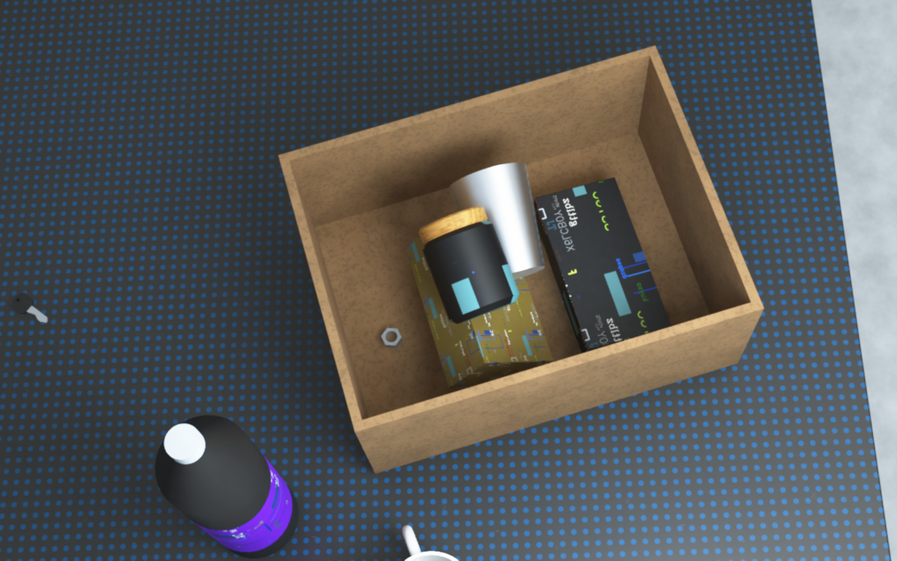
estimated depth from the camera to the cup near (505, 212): 4.3 feet
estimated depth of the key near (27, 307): 4.8 feet
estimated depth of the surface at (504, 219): 4.3 feet
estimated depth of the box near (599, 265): 4.6 feet
